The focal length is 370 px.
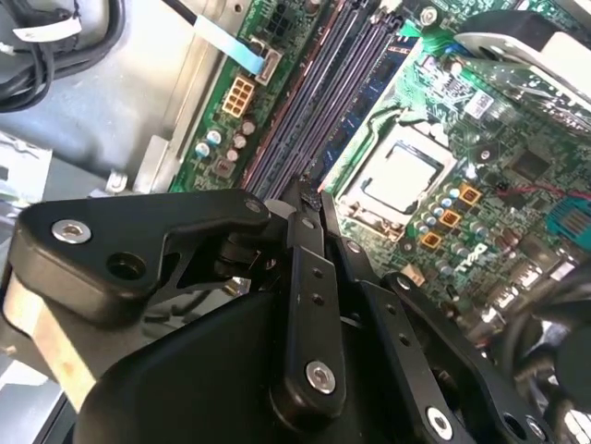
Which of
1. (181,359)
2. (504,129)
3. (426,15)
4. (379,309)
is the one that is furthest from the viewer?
(504,129)

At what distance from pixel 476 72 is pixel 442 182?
0.211ft

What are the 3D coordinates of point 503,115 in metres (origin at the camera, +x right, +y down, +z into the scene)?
(0.119, -0.060, 0.206)

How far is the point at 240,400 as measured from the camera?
0.06 metres

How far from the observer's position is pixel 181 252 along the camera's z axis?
91 mm

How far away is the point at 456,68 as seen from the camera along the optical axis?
0.18 meters

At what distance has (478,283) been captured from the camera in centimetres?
26.6

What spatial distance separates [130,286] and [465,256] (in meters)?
0.23

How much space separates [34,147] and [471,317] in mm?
284

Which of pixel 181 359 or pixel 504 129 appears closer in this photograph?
pixel 181 359

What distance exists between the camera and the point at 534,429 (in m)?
0.08

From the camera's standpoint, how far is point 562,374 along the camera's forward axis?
0.18m

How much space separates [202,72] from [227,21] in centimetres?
3.0

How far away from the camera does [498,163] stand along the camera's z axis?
22.0 cm

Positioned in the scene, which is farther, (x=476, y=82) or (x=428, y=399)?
(x=476, y=82)

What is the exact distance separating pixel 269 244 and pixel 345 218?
129 millimetres

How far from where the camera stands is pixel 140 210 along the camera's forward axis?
0.279 ft

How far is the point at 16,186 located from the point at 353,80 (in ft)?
0.57

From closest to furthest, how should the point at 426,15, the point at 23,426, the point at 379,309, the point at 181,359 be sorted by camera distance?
the point at 181,359
the point at 379,309
the point at 426,15
the point at 23,426

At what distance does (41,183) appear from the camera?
172 millimetres

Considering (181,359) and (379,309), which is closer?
(181,359)

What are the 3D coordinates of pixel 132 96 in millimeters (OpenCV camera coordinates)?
(-94, -72, 211)

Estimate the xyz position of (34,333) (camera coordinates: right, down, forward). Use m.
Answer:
(-0.050, 0.021, 0.069)
